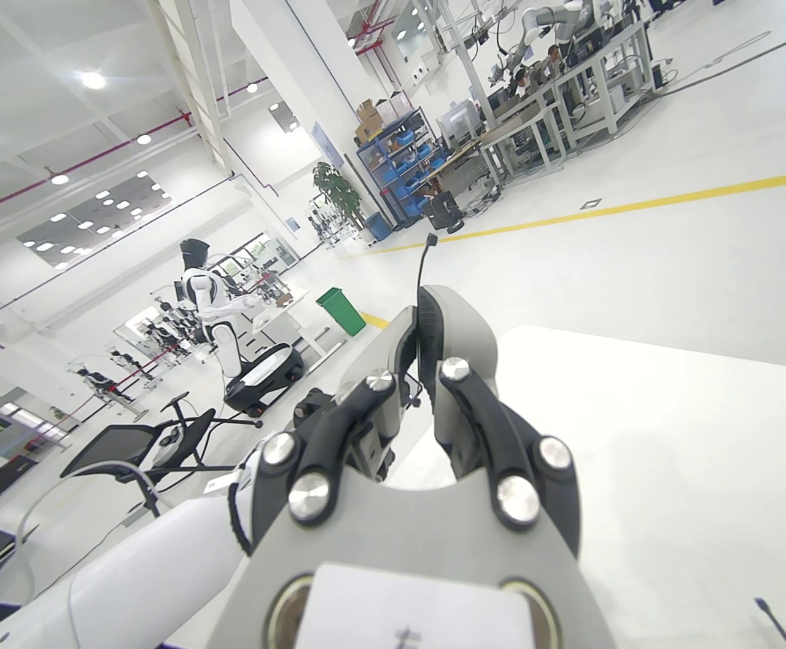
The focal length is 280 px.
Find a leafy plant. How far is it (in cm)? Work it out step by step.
Position in the image: (328, 181)
Edge pixels: (314, 167), (360, 215)
Size in pixels = √((360 − 314)² + (215 − 167)²) = 66 px
Physical size ≈ 124.9 cm
Depth = focal length × physical size / size in pixels = 280 × 124.9 / 66 = 529.9 cm
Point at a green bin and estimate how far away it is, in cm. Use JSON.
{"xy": [334, 300], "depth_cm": 256.7}
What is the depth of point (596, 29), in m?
2.816
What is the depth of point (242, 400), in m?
2.425
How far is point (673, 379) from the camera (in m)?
0.333
